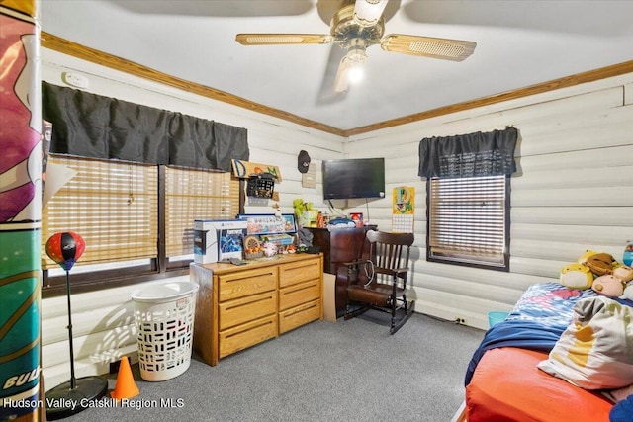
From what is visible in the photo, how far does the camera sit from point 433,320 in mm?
3256

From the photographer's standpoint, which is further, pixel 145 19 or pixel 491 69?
pixel 491 69

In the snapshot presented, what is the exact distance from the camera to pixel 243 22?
5.97 ft

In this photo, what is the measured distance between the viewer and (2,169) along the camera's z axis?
40cm

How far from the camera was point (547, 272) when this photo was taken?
8.68 ft

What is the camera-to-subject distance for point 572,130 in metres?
2.55

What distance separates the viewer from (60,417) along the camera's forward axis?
1.70 meters

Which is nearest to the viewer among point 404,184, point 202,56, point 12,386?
point 12,386

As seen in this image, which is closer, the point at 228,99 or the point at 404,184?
the point at 228,99

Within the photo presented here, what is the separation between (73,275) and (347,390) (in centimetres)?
227

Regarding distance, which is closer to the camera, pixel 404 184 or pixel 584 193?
pixel 584 193

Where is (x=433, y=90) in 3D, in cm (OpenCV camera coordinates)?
(120, -124, 283)

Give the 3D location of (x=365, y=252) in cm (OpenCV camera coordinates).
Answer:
(66, 56, 370)

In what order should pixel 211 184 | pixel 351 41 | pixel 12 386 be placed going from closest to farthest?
pixel 12 386, pixel 351 41, pixel 211 184

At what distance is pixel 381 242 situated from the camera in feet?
11.0

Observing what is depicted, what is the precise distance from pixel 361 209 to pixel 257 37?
2877mm

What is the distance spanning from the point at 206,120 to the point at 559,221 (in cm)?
356

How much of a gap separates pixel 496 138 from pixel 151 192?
3440 millimetres

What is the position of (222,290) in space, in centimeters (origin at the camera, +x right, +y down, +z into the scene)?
(-80, 67, 234)

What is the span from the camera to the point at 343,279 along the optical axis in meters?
3.37

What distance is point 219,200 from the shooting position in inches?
116

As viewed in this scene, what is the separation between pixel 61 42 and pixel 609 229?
4.61 meters

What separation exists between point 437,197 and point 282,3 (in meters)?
2.67
